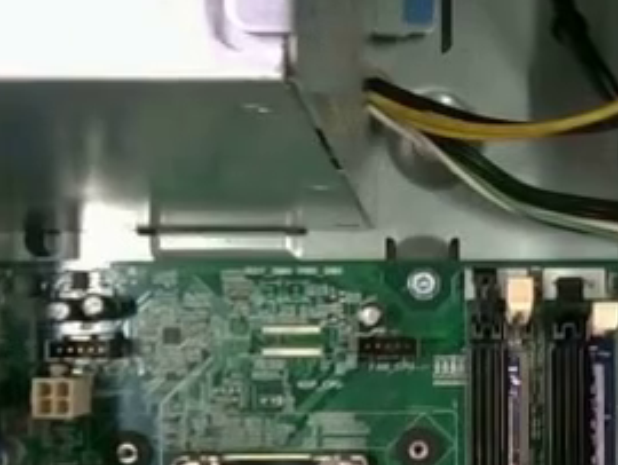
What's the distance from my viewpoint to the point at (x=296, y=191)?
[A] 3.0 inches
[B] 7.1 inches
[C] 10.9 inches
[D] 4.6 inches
[B]

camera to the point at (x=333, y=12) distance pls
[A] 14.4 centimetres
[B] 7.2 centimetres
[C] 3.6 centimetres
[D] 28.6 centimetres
[A]

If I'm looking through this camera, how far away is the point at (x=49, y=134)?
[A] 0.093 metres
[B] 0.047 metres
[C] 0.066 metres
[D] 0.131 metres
[D]

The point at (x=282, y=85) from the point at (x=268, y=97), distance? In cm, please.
0.6 centimetres.

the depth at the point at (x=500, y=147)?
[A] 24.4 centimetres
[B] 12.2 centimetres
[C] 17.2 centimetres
[A]

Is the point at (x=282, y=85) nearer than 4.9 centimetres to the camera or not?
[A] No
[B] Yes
[A]

